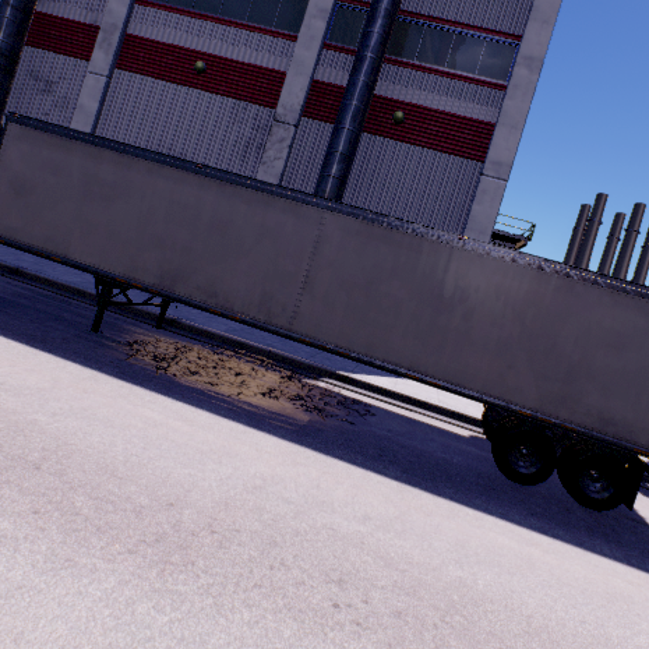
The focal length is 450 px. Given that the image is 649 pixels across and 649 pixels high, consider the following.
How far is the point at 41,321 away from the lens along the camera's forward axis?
9840 millimetres

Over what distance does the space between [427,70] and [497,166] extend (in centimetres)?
446

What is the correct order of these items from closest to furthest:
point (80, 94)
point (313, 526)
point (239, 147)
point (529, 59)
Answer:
point (313, 526) → point (529, 59) → point (239, 147) → point (80, 94)

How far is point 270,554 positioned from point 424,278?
18.0 ft

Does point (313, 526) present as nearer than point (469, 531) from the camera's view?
Yes

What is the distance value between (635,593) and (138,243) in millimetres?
10054

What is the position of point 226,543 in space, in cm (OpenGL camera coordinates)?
(-84, -192, -424)

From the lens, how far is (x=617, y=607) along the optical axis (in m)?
4.78

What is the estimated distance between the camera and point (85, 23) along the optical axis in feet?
60.3

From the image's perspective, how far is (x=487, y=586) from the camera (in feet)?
15.0

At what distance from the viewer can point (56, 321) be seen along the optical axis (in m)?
10.2

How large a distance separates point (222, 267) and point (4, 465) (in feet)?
17.5

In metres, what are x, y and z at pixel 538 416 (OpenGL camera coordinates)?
(3.83, -1.62, -7.74)

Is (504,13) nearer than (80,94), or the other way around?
(504,13)

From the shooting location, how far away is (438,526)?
5553mm

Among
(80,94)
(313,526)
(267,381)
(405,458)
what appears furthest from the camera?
(80,94)

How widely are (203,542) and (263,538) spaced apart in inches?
22.2

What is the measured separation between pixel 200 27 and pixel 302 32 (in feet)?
13.8

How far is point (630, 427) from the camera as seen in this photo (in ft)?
24.2

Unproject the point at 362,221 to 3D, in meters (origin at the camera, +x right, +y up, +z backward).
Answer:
(0.76, 2.02, -8.48)

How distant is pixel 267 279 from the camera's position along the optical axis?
29.5 ft

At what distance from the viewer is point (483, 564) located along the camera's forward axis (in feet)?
16.3

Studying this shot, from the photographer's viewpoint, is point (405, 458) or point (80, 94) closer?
point (405, 458)
